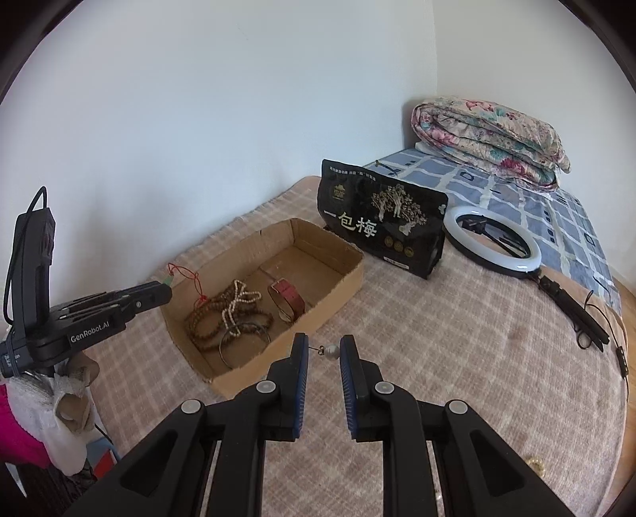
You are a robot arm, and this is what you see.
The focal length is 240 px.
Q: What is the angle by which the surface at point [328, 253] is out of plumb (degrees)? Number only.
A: 9
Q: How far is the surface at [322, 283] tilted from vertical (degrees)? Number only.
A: 89
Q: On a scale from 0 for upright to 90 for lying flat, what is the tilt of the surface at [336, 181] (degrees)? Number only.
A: 14
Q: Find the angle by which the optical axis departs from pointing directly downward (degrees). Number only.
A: 50
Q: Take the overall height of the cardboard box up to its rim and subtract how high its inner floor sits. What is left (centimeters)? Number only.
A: 6
